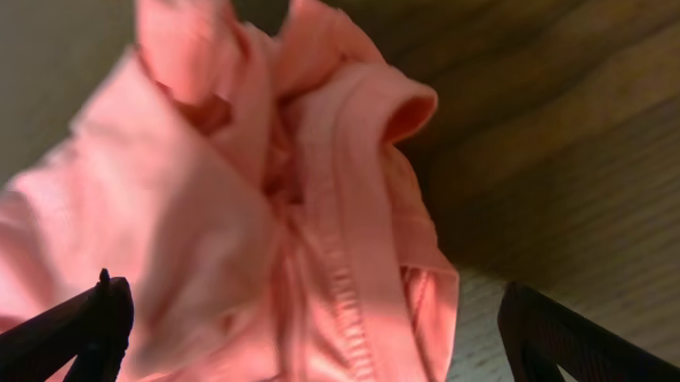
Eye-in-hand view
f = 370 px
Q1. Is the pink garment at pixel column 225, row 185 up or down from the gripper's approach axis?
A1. up

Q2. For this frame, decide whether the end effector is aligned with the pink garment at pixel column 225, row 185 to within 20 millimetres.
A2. no

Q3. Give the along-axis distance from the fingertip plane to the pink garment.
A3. 28 millimetres

